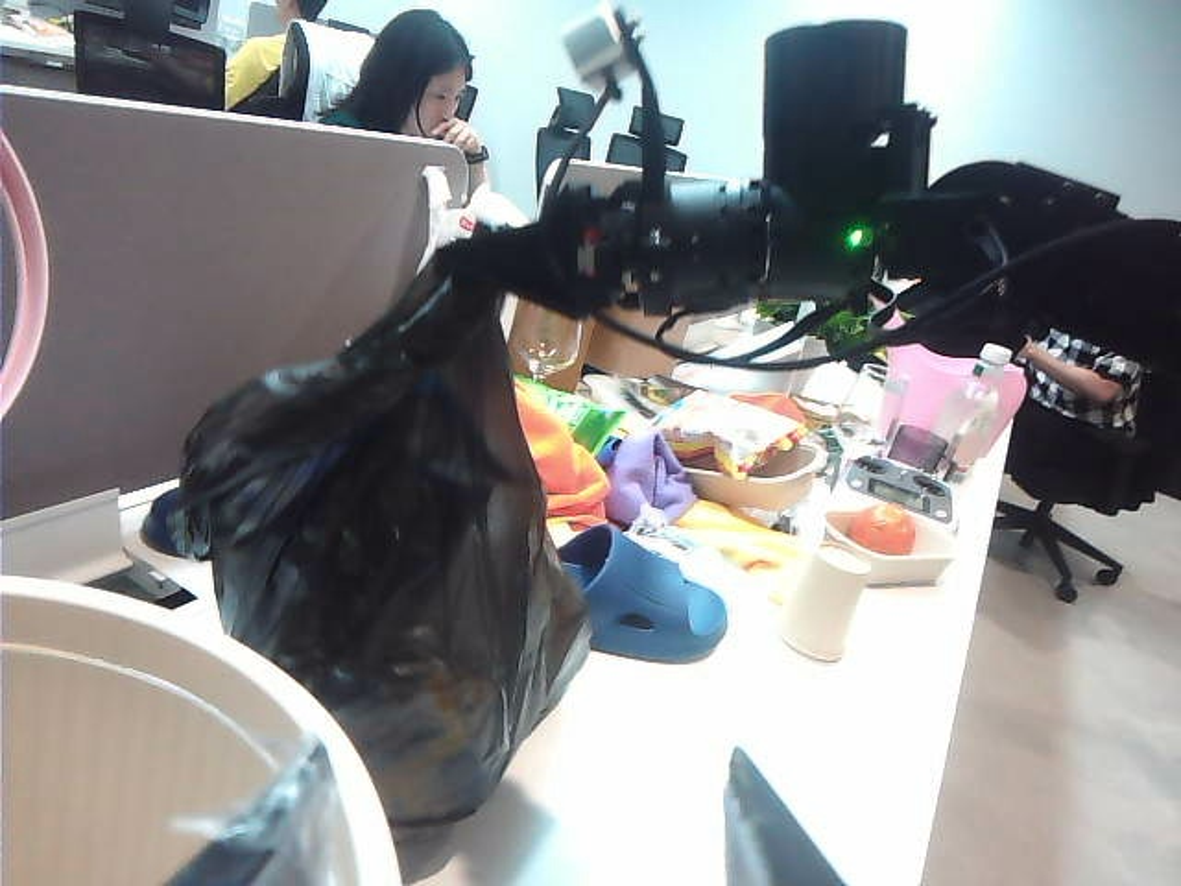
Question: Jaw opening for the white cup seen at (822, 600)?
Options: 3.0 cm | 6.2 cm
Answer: 6.2 cm

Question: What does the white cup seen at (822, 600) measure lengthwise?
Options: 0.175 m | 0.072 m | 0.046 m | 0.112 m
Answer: 0.112 m

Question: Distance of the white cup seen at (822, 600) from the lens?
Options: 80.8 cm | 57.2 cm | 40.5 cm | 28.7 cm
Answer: 80.8 cm

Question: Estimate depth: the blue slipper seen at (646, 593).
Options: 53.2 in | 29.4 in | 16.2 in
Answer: 29.4 in

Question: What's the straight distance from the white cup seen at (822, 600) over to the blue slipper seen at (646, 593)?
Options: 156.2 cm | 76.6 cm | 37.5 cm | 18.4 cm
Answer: 18.4 cm

